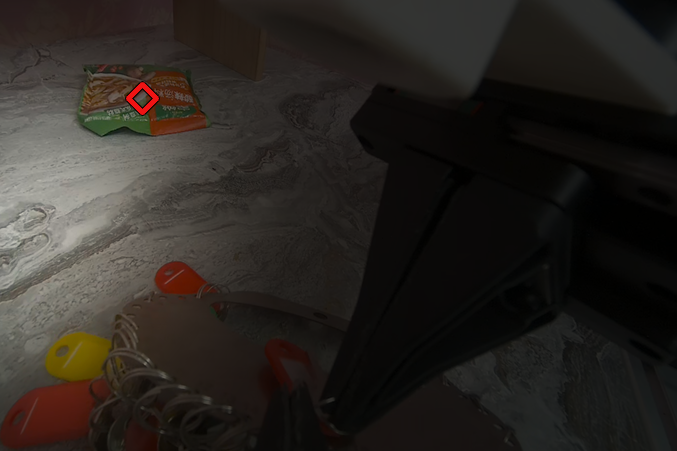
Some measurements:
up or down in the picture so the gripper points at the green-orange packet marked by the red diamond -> up
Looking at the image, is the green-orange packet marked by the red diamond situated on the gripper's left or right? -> left
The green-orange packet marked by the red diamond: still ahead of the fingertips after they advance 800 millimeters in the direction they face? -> no
